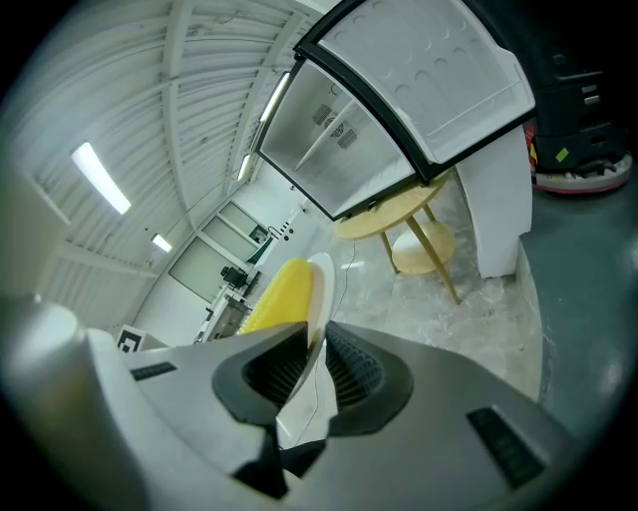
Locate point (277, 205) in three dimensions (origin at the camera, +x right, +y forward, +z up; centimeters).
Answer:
(-152.8, 525.3, 178.4)

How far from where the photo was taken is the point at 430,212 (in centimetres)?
74.4

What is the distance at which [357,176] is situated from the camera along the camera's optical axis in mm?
655

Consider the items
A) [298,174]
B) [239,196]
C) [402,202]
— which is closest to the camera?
[402,202]

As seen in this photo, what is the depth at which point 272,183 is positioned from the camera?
5.161 metres

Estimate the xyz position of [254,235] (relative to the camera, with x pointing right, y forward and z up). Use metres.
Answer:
(-2.397, 5.293, 0.695)

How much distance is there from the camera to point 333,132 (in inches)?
20.59

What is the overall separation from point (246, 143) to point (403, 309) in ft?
15.973

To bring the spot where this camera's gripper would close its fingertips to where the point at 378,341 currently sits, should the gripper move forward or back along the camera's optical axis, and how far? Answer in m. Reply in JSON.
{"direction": "back", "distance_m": 0.029}

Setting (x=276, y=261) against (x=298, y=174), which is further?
(x=276, y=261)

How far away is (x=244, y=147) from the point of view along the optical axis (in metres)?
3.397

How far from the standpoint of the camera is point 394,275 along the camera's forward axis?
1.112m

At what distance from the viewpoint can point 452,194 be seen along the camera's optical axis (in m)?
1.044

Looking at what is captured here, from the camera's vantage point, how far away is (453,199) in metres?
1.016

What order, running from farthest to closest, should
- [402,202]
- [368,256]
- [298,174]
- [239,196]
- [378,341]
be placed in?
[239,196] → [368,256] → [298,174] → [402,202] → [378,341]

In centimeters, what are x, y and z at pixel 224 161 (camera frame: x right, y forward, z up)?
(-254.2, 327.4, 249.1)

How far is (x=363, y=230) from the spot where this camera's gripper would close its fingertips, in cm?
43.7

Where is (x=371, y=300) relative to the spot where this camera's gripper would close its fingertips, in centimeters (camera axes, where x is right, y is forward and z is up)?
(42.3, 102.9, -32.4)

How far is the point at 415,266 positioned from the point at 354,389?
80.8 cm

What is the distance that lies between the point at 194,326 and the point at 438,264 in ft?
19.682

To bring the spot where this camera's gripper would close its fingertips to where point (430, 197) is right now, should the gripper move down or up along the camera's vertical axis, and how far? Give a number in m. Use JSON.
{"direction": "up", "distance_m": 0.204}

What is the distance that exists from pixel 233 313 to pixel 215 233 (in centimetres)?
412.2

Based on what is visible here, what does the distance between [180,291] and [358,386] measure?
592.0 centimetres

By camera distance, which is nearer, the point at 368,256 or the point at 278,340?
the point at 278,340

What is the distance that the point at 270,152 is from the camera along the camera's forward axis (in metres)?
0.528

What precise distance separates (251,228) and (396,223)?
5658 mm

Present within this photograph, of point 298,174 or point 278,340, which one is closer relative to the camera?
point 278,340
